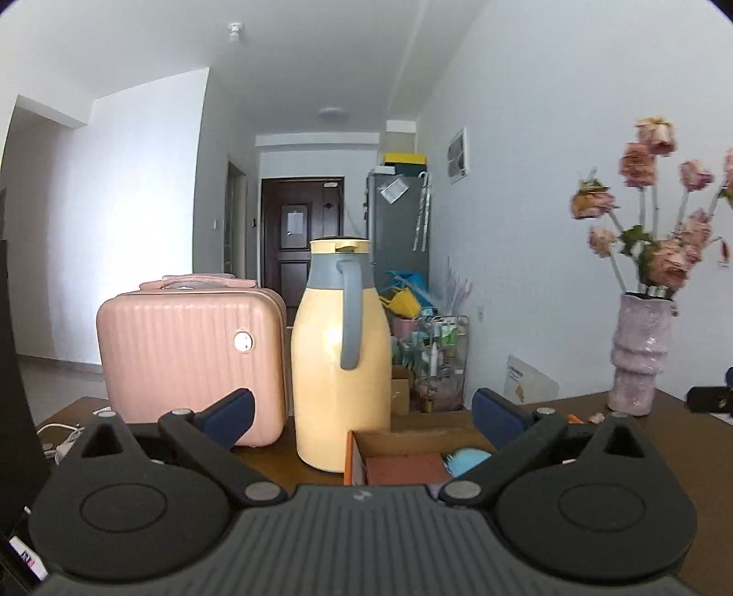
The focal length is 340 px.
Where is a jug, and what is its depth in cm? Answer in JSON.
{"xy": [342, 348], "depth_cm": 38.3}
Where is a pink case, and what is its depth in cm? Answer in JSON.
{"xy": [169, 350], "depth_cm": 42.4}
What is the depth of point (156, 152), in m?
2.264
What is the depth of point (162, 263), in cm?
240.5
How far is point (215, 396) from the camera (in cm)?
44.3
